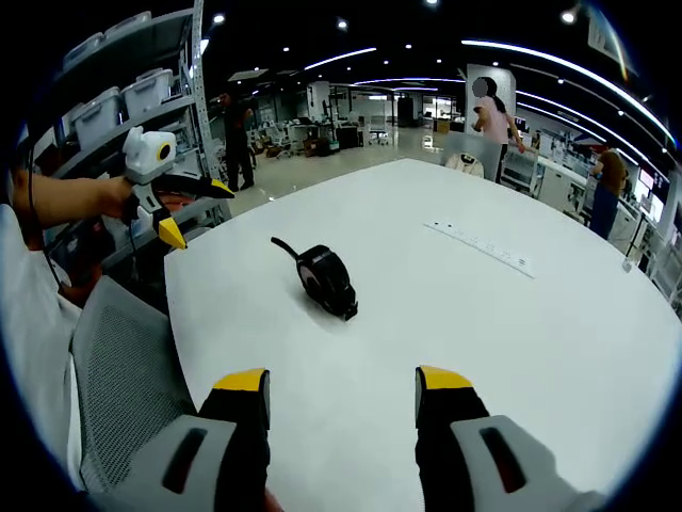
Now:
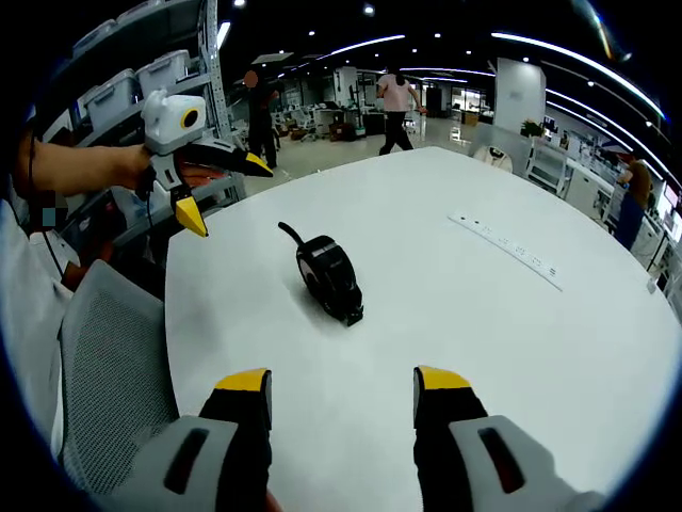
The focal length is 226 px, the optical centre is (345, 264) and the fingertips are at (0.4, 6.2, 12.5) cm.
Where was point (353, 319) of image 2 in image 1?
[349, 314]
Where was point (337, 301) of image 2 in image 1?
[335, 300]
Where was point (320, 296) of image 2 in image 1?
[319, 297]
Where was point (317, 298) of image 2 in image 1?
[315, 299]
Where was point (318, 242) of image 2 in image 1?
[315, 251]
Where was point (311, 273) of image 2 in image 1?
[312, 277]
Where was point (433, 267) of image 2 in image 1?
[414, 268]
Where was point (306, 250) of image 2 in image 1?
[306, 257]
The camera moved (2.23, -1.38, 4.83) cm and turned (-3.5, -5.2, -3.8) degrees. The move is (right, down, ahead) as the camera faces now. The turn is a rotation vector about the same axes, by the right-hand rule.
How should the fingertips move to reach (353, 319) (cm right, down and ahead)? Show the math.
Same point in image 1: (349, 314)
Lens distortion: small
Without the rotation = (349, 314) rotated by (3.5, 5.2, 3.8) degrees = (367, 301)
Shift in y = 301 - 319 = -18 px
Pixels from centre = 301 - 264 = 37 px
Depth = (focal length · move down - pixels from centre · move ahead) / shift = (226 · (-1.38) - 37 · 4.83) / (-18) = (-311.88 - 178.71) / (-18) = -490.59 / (-18) = 27.3 cm
Right of the camera ≈ 1.0 cm
Down from the camera ≈ 6.9 cm
Offset = (right, down, depth) - fingertips = (1.0, 6.9, 27.3) - (0.4, 6.2, 12.5) = (0.6, 0.7, 14.8) cm
Between the fingers? no
